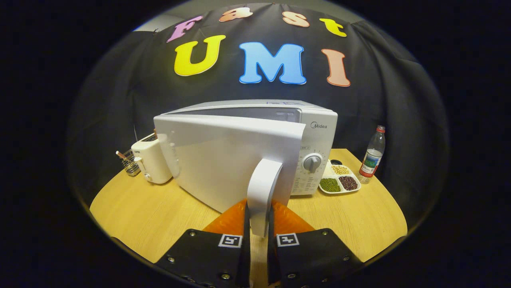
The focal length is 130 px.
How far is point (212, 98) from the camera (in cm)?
58.4
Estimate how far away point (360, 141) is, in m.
0.607
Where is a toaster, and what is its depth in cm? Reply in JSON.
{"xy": [150, 160], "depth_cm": 28.7}
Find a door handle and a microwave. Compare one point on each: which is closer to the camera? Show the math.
Door handle: pixel (262, 188), depth ~ 10.6 cm
Microwave: pixel (315, 132), depth ~ 20.7 cm
Compare the depths: 10.6 < 20.7
Closer to the camera: door handle
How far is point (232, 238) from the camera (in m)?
0.065
